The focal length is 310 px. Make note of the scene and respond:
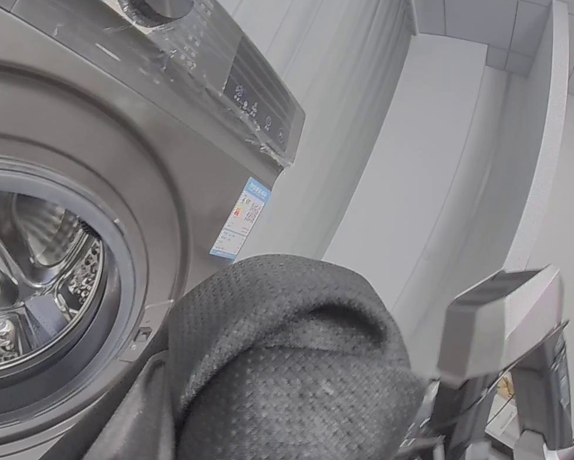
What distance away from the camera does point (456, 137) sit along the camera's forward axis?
2.48 metres

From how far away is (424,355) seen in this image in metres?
2.35

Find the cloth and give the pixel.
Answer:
[289, 384]

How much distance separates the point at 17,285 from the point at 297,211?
151.8 cm

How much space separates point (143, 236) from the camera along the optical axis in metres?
0.29

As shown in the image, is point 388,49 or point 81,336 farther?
point 388,49

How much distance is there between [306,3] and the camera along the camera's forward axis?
1.13 m

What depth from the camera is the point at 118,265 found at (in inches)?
10.66

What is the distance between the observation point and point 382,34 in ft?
6.59

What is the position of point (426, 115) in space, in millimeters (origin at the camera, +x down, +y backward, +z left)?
(-928, -2557, -1251)

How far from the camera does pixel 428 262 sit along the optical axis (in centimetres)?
249.3

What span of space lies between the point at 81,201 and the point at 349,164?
85.52 inches

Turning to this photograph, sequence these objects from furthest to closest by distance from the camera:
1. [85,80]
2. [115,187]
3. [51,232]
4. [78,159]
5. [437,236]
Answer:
[437,236] > [51,232] > [115,187] > [78,159] > [85,80]

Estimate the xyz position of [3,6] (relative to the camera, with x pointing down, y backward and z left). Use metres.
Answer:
(-0.133, -0.095, 0.156)

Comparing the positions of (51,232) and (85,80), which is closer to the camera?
(85,80)

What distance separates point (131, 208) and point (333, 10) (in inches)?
61.06

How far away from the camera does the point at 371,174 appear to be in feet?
8.50

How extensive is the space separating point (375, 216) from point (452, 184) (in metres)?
0.70
